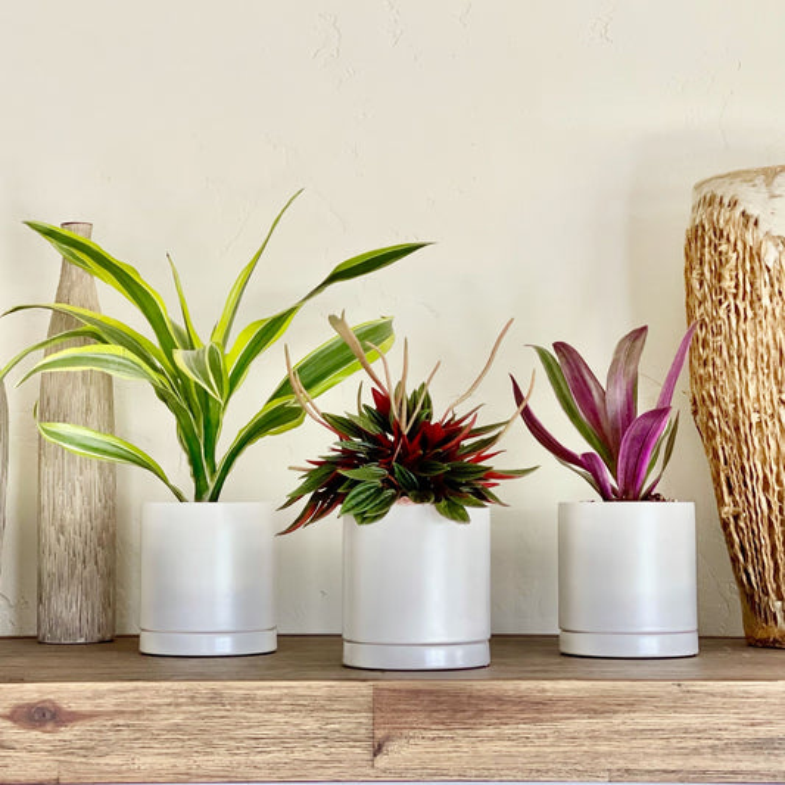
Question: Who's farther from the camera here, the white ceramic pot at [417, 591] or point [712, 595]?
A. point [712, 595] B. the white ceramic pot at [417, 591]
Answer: A. point [712, 595]

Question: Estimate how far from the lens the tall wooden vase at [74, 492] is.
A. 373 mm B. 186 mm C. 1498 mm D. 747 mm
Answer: C. 1498 mm

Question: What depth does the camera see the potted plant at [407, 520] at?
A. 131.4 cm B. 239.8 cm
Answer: A. 131.4 cm

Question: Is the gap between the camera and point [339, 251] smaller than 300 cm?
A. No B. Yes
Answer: B. Yes

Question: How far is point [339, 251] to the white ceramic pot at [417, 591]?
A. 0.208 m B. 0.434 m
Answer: B. 0.434 m

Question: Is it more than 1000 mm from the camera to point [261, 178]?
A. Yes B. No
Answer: A. Yes

